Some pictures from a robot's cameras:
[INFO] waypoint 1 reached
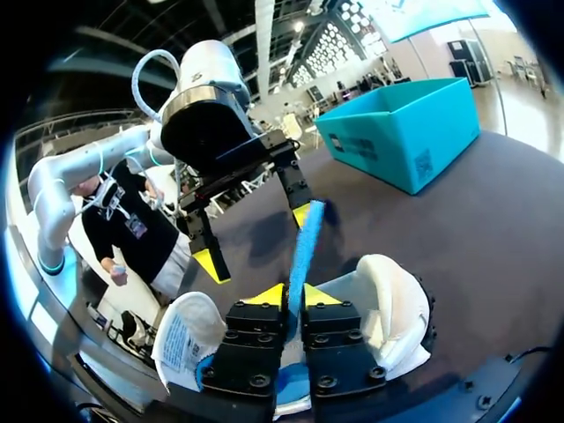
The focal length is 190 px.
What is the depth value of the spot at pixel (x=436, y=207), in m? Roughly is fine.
0.22 m
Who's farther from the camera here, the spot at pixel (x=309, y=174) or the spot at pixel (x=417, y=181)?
The spot at pixel (x=309, y=174)
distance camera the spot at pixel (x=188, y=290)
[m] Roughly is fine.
0.44 m
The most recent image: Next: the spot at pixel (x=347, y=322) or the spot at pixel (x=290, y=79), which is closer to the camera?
The spot at pixel (x=347, y=322)
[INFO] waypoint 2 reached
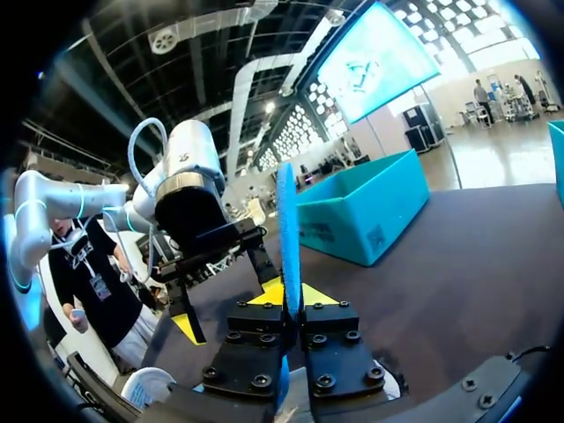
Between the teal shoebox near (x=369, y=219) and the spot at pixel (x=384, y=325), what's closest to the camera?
The spot at pixel (x=384, y=325)
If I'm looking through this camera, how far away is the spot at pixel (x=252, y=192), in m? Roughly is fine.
6.87 m
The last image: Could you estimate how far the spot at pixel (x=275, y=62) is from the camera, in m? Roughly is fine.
3.90 m
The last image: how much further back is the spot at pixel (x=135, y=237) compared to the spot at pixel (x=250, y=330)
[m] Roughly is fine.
3.42 m
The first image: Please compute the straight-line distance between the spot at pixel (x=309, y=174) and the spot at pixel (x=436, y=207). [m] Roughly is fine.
0.42 m
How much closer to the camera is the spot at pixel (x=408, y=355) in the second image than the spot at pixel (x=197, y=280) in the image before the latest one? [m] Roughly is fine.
0.33 m
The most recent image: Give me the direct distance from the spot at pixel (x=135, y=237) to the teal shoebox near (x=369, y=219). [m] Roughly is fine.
5.34 m
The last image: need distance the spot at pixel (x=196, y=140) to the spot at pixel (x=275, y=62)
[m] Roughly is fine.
5.63 m
